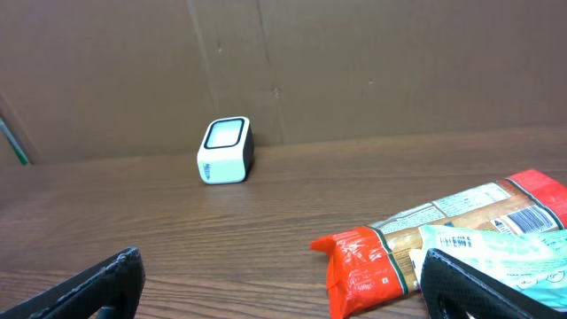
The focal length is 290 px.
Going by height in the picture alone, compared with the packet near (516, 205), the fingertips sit lower.
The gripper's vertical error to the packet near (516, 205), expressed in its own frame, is 10.2 centimeters down.
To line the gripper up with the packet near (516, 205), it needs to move 25.3 centimeters to the right.
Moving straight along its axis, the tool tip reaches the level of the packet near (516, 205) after 18.8 centimeters.
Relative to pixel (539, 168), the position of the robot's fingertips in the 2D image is lower.
